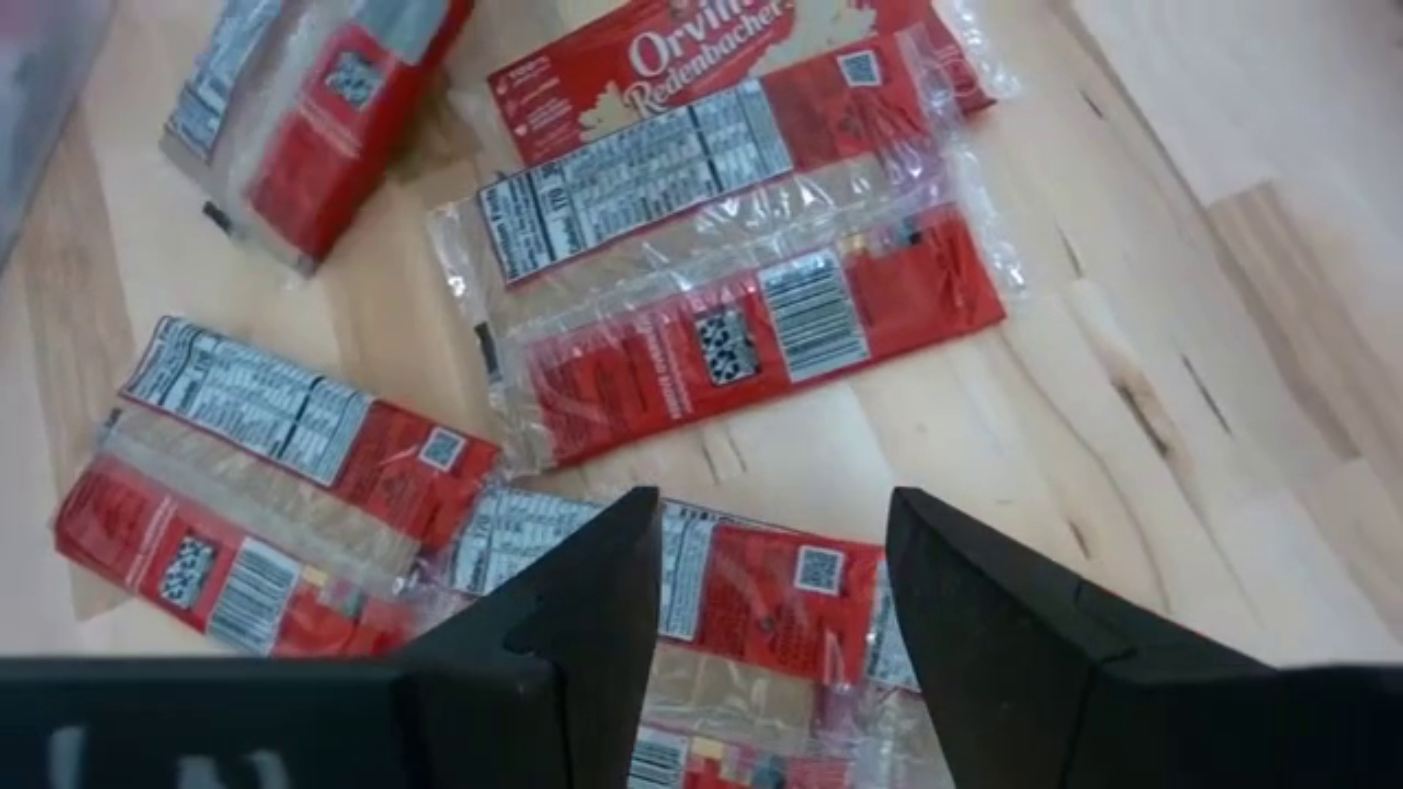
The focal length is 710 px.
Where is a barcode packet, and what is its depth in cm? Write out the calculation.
Pixel: (266, 500)
Edges: (207, 633), (328, 377)
Span in the image = √((328 - 207)² + (633 - 377)²) = 283 px
Real span ≈ 9.9 cm
Distance from the camera = focal length · real span / span in the image = 710 · 9.9 / 283 = 24.8 cm
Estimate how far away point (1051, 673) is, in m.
0.062
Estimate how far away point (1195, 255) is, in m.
0.234
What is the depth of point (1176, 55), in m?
0.249
